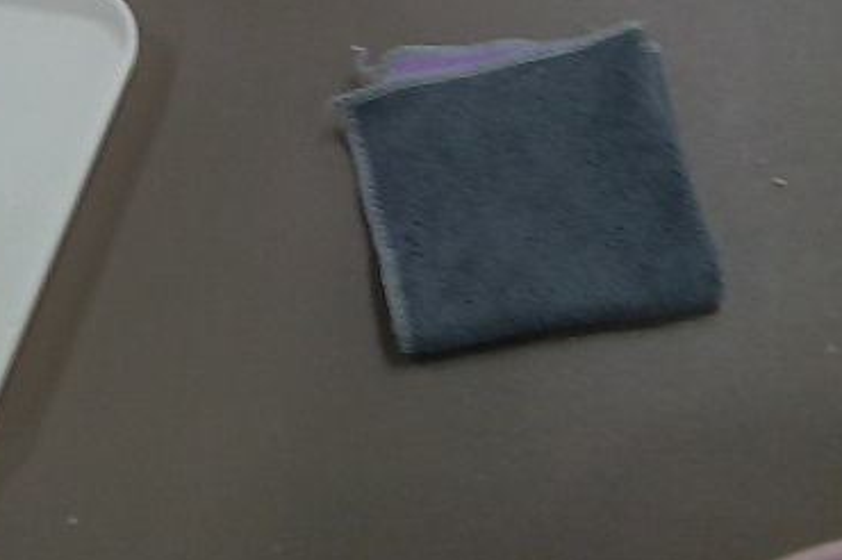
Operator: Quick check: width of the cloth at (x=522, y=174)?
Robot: 12.3 cm wide.
